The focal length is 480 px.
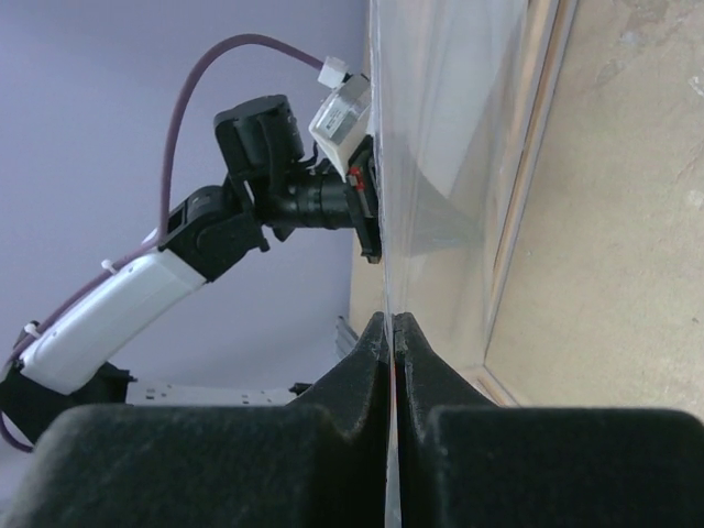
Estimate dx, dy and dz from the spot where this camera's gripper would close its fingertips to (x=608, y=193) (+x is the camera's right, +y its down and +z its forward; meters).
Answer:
(0.162, -0.066, 0.162)

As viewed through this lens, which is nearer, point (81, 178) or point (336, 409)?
point (336, 409)

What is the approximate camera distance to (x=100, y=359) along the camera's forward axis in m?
0.474

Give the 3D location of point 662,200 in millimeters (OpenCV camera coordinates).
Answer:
(188, -38, 271)

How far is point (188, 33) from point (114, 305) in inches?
19.59

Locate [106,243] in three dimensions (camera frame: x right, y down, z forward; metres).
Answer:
(-0.387, -0.032, 0.794)

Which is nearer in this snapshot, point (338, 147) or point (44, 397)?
point (338, 147)

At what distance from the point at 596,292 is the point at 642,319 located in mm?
42

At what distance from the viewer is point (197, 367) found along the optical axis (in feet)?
2.883

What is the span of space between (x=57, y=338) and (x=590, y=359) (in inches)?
17.91

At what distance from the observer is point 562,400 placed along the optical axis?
1.163 feet

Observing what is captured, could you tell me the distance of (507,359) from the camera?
42.3 centimetres

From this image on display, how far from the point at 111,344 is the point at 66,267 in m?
0.391

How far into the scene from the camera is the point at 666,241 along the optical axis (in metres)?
0.269

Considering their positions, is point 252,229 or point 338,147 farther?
point 252,229

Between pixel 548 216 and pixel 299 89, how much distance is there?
569 mm

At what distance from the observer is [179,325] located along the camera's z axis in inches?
33.52

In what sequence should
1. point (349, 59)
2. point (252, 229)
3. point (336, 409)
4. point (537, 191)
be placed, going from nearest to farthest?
1. point (336, 409)
2. point (537, 191)
3. point (252, 229)
4. point (349, 59)

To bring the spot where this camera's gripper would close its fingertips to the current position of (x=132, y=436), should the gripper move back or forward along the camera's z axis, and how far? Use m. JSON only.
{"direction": "back", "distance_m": 0.115}

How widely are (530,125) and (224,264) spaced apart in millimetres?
295

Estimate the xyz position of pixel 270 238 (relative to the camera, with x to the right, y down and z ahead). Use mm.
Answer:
(-142, -45, 860)

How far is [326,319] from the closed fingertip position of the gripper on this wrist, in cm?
78.4

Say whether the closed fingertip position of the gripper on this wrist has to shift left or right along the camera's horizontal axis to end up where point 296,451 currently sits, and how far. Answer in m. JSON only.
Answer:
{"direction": "left", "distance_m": 0.017}

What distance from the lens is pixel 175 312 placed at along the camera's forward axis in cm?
84.5

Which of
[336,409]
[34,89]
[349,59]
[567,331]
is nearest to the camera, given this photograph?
[336,409]

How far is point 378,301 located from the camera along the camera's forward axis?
737 mm

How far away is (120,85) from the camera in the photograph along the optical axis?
751mm
